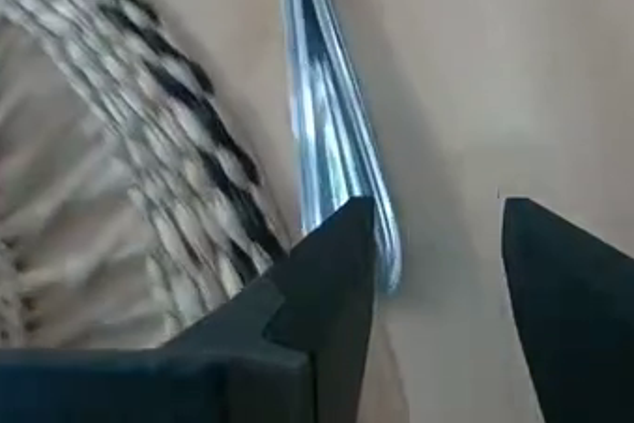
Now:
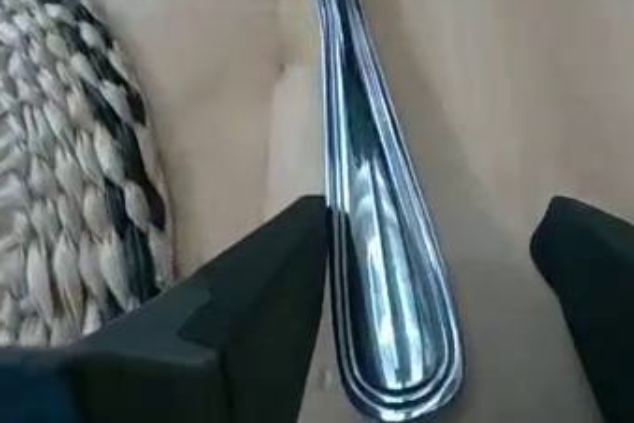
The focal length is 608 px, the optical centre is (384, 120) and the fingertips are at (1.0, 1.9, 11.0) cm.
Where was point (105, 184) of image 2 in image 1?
[200, 154]
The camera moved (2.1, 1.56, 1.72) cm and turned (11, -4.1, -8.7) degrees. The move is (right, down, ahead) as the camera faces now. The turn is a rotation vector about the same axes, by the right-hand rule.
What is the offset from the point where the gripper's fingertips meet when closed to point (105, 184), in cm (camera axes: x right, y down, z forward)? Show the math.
In image 1: (200, 154)
Lens distortion: small
Without the rotation = (200, 154) rotated by (-11, 4.1, 8.7) degrees = (231, 246)
Parallax in x = 231 - 105 = 126 px
Pixels from centre = 231 - 384 = -153 px
Depth = (focal length · move right - pixels from centre · move ahead) / parallax = (608 · 2.1 - (-153) · 1.72) / 126 = (1276.8 - (-263.16)) / 126 = 1539.96 / 126 = 12.2 cm
Right of the camera = (x - centre x) · depth / focal length = (105 - 384) · 12.2 / 608 = -5.6 cm
Down from the camera = (y - centre y) · depth / focal length = (184 - 120) · 12.2 / 608 = 1.3 cm
Offset = (right, down, depth) - fingertips = (-5.6, 1.3, 12.2) - (1.0, 1.9, 11.0) = (-6.6, -0.6, 1.2) cm
Between the fingers? no
